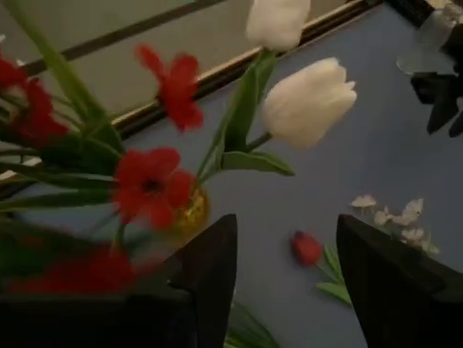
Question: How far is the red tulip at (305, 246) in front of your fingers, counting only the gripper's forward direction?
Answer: Approx. 26.2 cm.

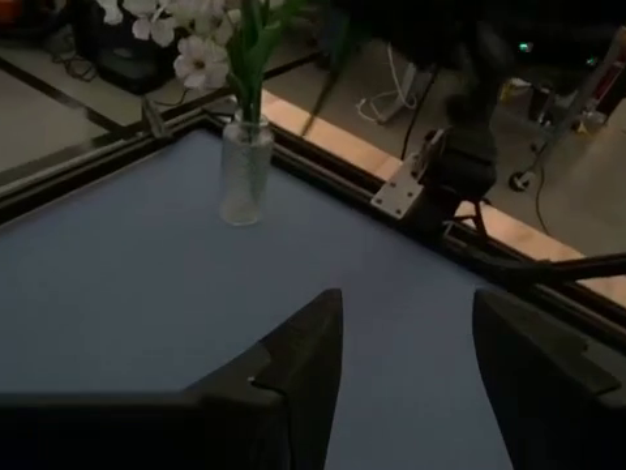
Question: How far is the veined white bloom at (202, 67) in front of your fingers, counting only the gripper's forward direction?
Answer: Approx. 23.5 cm.

